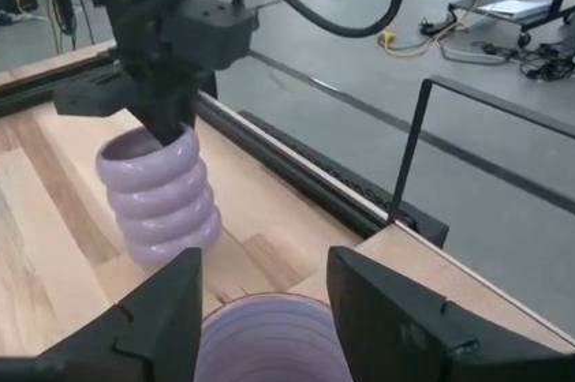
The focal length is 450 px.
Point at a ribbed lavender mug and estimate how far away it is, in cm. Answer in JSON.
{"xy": [153, 175], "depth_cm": 32.4}
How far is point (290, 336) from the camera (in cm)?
21.0
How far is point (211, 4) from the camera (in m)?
0.319
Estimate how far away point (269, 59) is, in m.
2.880
